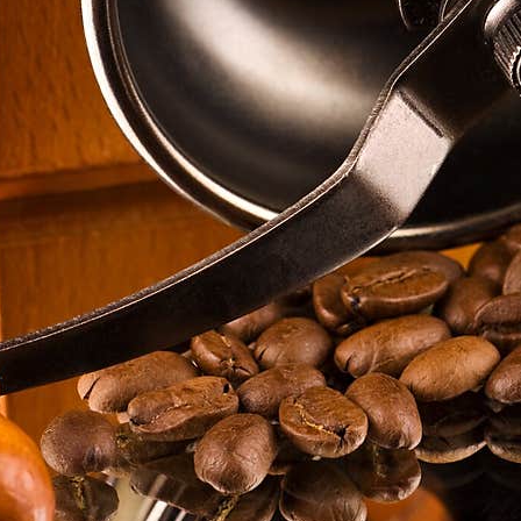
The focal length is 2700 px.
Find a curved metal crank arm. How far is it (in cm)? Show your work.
Location: (301, 228)
Edge pixels: (5, 393), (498, 73)
Apparent size = sqrt((498 - 5)**2 + (393 - 73)**2) = 588 px
True size ~ 5.6 cm
Depth = focal length * true size / apparent size = 2700 * 5.6 / 588 = 25.7 cm
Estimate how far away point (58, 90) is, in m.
0.305
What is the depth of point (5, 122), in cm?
30.4
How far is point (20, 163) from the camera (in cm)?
30.9
